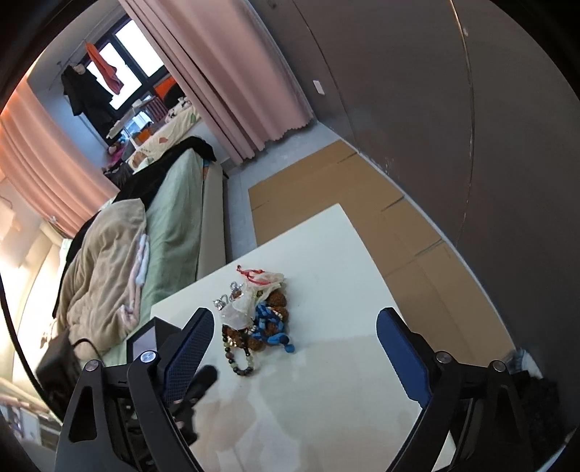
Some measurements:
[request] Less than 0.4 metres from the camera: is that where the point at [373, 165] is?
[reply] No
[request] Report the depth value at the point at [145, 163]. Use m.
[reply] 1.187 metres
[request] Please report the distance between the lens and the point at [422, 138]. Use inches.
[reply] 19.6 inches
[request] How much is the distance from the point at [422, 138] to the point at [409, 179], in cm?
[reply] 23.9 centimetres
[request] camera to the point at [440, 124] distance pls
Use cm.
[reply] 39.0 centimetres
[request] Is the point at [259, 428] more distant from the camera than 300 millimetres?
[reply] No
